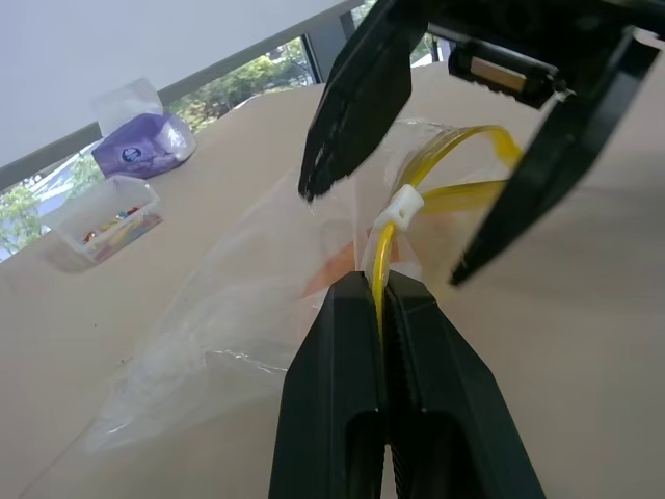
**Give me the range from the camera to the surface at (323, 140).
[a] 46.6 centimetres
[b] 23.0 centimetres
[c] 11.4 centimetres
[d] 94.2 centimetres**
c

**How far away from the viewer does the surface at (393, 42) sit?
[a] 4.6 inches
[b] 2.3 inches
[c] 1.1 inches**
a

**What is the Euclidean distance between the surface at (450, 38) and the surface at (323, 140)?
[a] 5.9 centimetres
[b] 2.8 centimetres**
a

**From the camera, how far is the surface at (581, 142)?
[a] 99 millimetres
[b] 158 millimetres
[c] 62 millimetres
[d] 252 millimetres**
a

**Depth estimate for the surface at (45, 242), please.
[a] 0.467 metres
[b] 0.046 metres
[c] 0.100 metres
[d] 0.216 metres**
a

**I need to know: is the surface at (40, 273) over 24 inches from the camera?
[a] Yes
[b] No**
b

